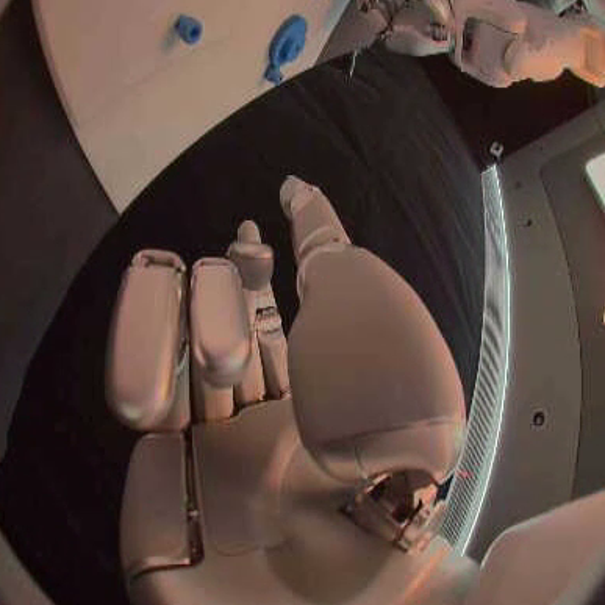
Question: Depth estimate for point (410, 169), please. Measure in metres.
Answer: 0.999 m.

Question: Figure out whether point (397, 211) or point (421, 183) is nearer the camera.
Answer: Point (397, 211).

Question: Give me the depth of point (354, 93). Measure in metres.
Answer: 0.898 m.

